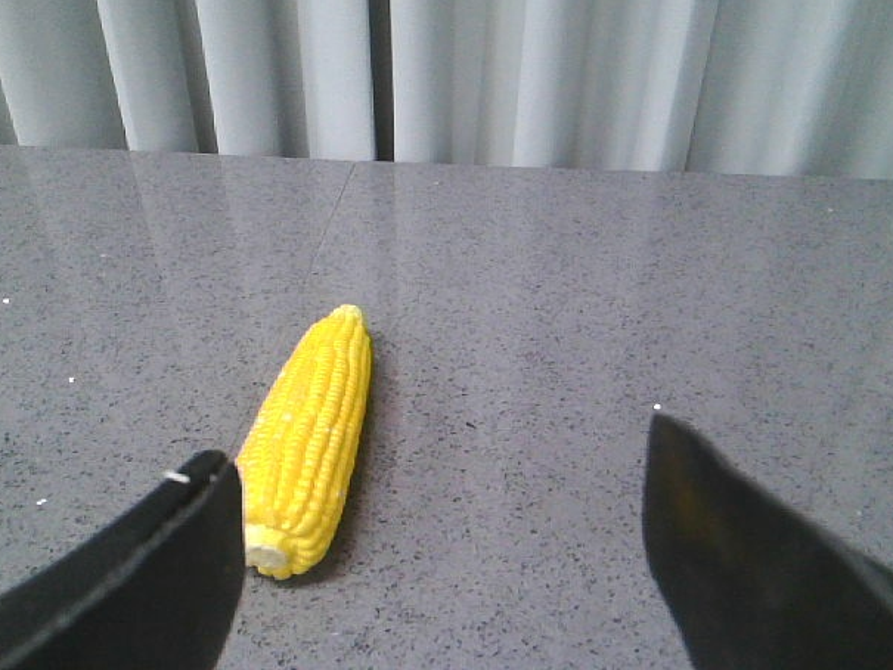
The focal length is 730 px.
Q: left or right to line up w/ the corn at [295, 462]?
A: Left.
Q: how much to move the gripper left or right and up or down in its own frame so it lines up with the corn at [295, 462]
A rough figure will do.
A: 6cm left, 10cm down.
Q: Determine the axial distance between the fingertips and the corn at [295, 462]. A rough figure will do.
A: 17cm.
